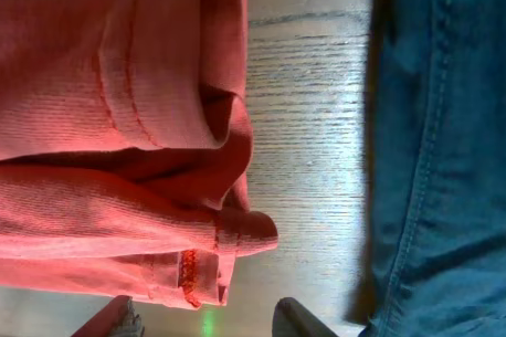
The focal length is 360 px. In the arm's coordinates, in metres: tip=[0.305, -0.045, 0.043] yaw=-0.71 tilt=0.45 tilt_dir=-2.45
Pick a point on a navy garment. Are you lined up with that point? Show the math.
Navy garment: pixel (465, 212)
Where the gripper would land: (208, 251)
Error right in the picture ≈ 0.067 m
Error up in the picture ≈ 0.018 m
Picture right, in the arm's axes = (cos(yaw), sin(yaw)) = (cos(-0.71), sin(-0.71)) = (0.758, -0.652)
Picture up, in the arm's axes = (-sin(yaw), cos(yaw)) = (0.652, 0.758)
Move = error right × picture right + error up × picture up = 0.067 × (0.758, -0.652) + 0.018 × (0.652, 0.758) = (0.063, -0.030) m
New position = tip + move = (0.305, -0.045) + (0.063, -0.030) = (0.368, -0.075) m
Distance to move = √(0.063² + (-0.030)²) = 0.070 m
Lined up (within 0.02 m)? 0.070 ≥ 0.02, so no
